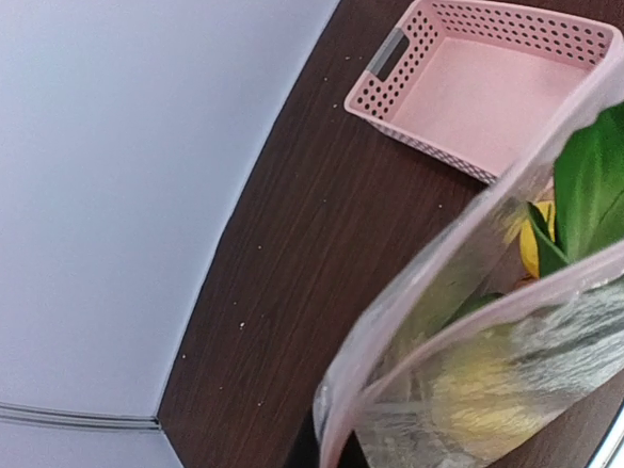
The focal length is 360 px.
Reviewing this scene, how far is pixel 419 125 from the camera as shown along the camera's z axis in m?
0.461

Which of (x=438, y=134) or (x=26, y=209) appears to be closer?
(x=438, y=134)

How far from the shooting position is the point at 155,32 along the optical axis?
0.541 metres

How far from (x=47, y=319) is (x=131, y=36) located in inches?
21.67

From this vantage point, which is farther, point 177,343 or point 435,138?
point 177,343

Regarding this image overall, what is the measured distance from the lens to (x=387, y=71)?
456 mm

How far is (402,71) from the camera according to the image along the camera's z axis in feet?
1.530

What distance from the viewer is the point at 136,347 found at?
27.27 inches

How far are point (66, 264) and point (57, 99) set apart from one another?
0.299 metres

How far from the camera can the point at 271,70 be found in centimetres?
70.7

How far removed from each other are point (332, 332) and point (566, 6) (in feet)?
1.853

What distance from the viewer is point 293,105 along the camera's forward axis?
69.3cm

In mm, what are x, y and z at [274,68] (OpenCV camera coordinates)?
(-81, -352, 709)

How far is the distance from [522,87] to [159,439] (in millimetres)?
973

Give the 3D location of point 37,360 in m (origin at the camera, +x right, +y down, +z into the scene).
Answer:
(-0.562, 0.256, 0.556)

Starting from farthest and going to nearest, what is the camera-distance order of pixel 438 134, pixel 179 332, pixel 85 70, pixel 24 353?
pixel 179 332 > pixel 24 353 > pixel 85 70 > pixel 438 134

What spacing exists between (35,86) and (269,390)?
630 mm

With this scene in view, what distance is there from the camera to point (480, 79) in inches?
16.19

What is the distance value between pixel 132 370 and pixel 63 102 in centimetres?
57.0

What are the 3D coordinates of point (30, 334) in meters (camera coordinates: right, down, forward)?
(-0.555, 0.194, 0.539)

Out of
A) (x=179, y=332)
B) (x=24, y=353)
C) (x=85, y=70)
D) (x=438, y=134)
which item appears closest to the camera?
(x=438, y=134)

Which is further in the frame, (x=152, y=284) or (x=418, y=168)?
(x=152, y=284)

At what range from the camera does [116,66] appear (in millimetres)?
523
